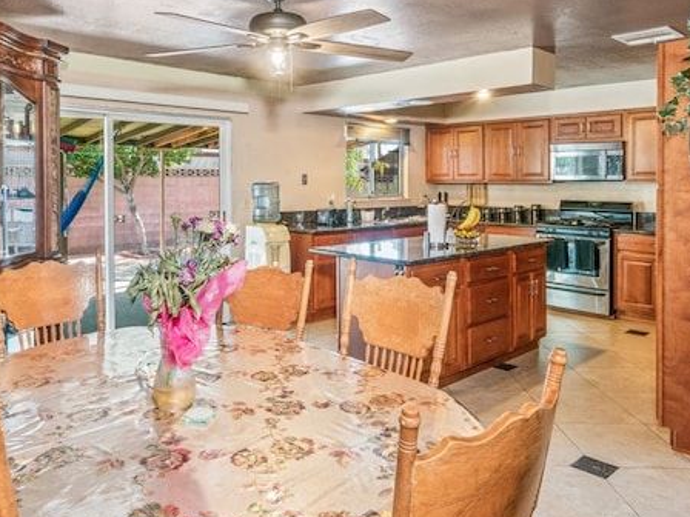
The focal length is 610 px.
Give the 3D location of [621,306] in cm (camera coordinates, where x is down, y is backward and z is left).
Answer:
(49, -620, -277)

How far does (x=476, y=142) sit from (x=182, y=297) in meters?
6.50

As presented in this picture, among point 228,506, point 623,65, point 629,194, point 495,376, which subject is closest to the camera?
point 228,506

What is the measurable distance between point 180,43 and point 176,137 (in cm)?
137

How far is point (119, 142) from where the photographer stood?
5.23 m

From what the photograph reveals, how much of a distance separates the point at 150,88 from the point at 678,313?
4.29 m

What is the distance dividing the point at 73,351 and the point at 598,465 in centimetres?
243

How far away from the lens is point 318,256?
19.6 ft

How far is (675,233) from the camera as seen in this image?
308cm

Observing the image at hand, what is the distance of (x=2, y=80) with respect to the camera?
3.25 m

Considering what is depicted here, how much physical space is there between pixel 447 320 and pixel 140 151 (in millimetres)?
4239

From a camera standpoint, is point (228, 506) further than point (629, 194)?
No

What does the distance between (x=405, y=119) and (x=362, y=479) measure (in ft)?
21.3

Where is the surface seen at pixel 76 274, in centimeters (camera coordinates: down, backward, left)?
(7, -259, 115)

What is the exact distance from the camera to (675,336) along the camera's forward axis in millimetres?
3097

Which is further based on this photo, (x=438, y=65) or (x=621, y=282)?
(x=621, y=282)

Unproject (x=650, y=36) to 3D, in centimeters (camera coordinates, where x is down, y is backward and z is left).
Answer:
(-152, -425, -208)

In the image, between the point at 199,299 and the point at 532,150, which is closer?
the point at 199,299

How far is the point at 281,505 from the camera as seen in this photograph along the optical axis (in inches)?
43.4

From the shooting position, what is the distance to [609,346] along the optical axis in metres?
5.18

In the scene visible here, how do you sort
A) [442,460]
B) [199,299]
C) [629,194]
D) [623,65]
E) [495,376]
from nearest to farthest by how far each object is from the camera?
1. [442,460]
2. [199,299]
3. [495,376]
4. [623,65]
5. [629,194]

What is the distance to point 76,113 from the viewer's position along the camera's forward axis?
4.88 metres

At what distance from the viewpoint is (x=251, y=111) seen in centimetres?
604
